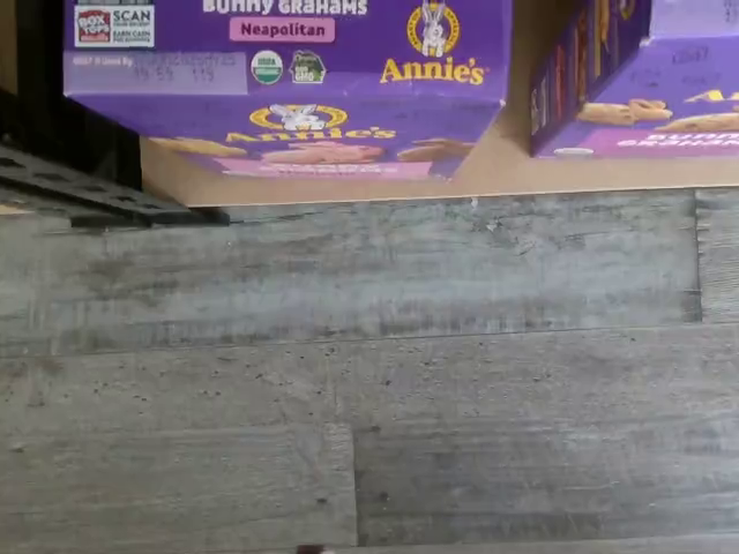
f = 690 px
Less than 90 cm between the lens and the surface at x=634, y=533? Yep.
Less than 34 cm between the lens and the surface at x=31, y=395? Nope.
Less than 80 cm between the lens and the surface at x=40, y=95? Yep.
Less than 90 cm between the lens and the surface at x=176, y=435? Yep.
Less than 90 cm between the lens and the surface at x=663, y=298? Yep.
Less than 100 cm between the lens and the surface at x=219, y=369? Yep.
